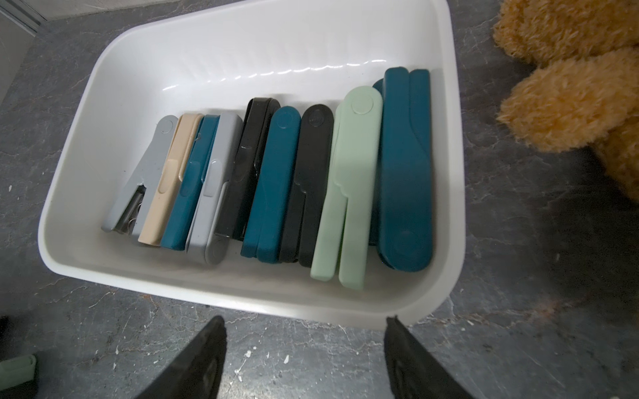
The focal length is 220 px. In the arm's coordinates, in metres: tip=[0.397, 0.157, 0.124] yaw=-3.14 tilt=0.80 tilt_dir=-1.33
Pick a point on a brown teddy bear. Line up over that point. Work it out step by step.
Brown teddy bear: at (571, 107)
Going straight down, the gripper lands at: (324, 313)
Error right in the picture ≈ 0.145 m
Error up in the picture ≈ 0.107 m
Picture right, in the arm's axes = (cos(yaw), sin(yaw)) = (cos(-3.14), sin(-3.14)) = (-1.000, -0.002)
Picture up, in the arm's axes = (-sin(yaw), cos(yaw)) = (0.002, -1.000)
Move = error right × picture right + error up × picture up = 0.145 × (-1.000, -0.002) + 0.107 × (0.002, -1.000) = (-0.145, -0.107) m
Goal = tip + move = (0.397, 0.157) + (-0.145, -0.107) = (0.252, 0.050) m
Distance to move = √((-0.145)² + (-0.107)²) = 0.180 m
Already lined up (within 0.02 m)? 0.180 ≥ 0.02, so no
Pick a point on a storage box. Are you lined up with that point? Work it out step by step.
Storage box: at (296, 52)
Going straight down, the gripper lands at: (324, 313)
Error right in the picture ≈ -0.032 m
Error up in the picture ≈ 0.230 m
Picture right, in the arm's axes = (cos(yaw), sin(yaw)) = (cos(-3.14), sin(-3.14)) = (-1.000, -0.002)
Picture up, in the arm's axes = (-sin(yaw), cos(yaw)) = (0.002, -1.000)
Move = error right × picture right + error up × picture up = -0.032 × (-1.000, -0.002) + 0.230 × (0.002, -1.000) = (0.032, -0.230) m
Goal = tip + move = (0.397, 0.157) + (0.032, -0.230) = (0.429, -0.073) m
Distance to move = √(0.032² + (-0.230)²) = 0.232 m
Lined up (within 0.02 m)? 0.232 ≥ 0.02, so no
